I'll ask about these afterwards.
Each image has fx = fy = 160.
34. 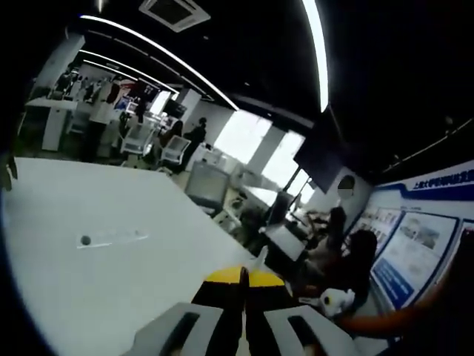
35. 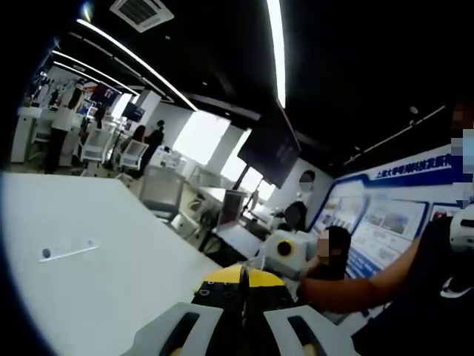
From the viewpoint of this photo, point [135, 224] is 0.62m away.
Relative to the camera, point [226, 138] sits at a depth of 4.89m.
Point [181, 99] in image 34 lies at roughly 5.01m from the camera.
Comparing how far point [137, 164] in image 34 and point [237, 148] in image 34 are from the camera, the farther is point [237, 148] in image 34.
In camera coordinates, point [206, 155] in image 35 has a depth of 4.96m.
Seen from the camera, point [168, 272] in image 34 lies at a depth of 0.41m.
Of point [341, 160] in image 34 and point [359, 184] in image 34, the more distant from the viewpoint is point [359, 184] in image 34.
